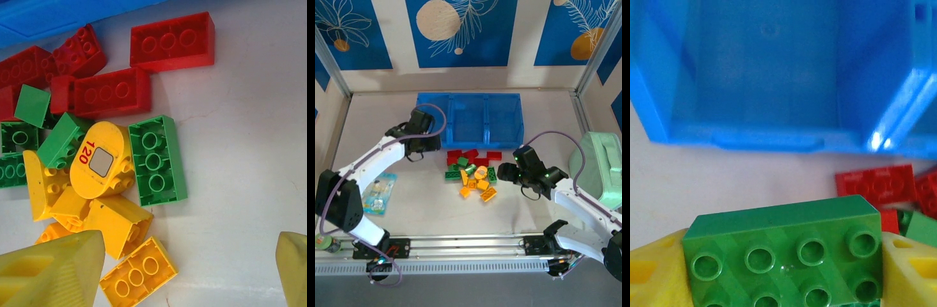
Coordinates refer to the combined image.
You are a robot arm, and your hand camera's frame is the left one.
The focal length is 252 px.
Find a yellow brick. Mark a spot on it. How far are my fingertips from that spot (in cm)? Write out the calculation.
Where the fingertips would meet: at (191, 243), depth ~ 9.4 cm
Yellow brick: at (137, 271), depth ~ 18.8 cm
Forward = object depth - fingertip depth = 18.8 - 9.4 = 9.4 cm
Right of the fingertips ~ -3.9 cm
Down from the fingertips ~ 5.5 cm
Straight-line distance = sqrt(forward**2 + right**2 + down**2) = sqrt(9.4**2 + (-3.9)**2 + 5.5**2) = 11.6 cm
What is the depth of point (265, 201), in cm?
17.6
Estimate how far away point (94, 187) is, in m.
0.191
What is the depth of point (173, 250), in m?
0.200
